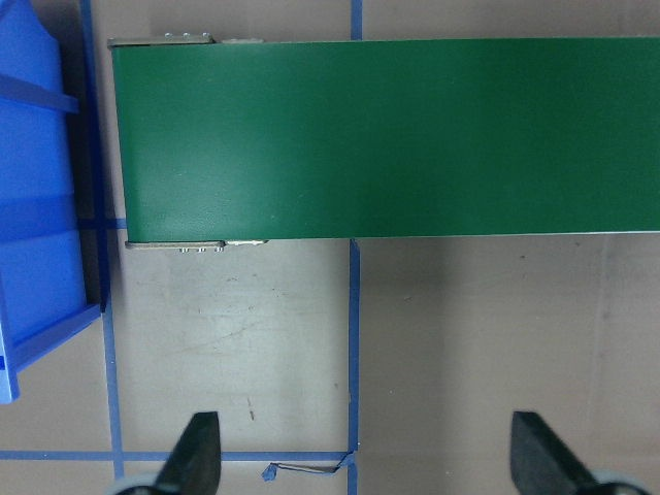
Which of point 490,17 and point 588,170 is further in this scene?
point 490,17

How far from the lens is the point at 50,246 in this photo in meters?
0.402

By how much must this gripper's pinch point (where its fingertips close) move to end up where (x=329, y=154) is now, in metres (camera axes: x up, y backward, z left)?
(0.132, -0.215, 0.015)

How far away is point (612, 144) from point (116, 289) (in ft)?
1.489

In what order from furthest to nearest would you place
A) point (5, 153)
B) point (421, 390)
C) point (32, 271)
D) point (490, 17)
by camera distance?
point (421, 390)
point (490, 17)
point (32, 271)
point (5, 153)

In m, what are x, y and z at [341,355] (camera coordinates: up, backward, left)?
(-0.105, -0.474, -0.009)

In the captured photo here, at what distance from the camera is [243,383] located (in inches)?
18.82

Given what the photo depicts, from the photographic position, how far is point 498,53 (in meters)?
0.364

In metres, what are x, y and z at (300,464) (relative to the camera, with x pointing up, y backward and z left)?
(-0.221, -0.491, 0.033)

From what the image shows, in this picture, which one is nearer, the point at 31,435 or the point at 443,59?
the point at 443,59

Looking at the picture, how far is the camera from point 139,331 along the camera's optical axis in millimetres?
469

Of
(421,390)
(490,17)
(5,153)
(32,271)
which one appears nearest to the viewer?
(5,153)

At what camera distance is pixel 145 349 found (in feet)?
1.548

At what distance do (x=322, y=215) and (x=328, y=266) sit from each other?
0.090m

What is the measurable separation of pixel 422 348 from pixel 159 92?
12.93 inches

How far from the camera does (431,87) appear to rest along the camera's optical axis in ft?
1.208

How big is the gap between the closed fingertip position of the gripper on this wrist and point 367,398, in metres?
0.334

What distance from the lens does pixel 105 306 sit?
0.464m

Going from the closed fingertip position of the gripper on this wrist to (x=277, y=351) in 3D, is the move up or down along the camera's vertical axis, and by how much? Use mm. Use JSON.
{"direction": "down", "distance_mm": 43}

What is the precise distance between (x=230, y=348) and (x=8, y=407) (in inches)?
9.23

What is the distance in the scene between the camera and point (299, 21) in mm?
425

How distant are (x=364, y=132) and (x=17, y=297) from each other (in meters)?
0.289

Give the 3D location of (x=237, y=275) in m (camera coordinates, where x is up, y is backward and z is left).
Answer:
(-0.025, -0.461, 0.092)

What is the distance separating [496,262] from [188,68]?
1.053 feet

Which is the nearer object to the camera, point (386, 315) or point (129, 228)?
point (129, 228)

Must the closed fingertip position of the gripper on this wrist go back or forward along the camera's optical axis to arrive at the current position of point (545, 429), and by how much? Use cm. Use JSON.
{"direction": "back", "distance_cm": 2.9}

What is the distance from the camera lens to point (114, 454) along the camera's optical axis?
489 millimetres
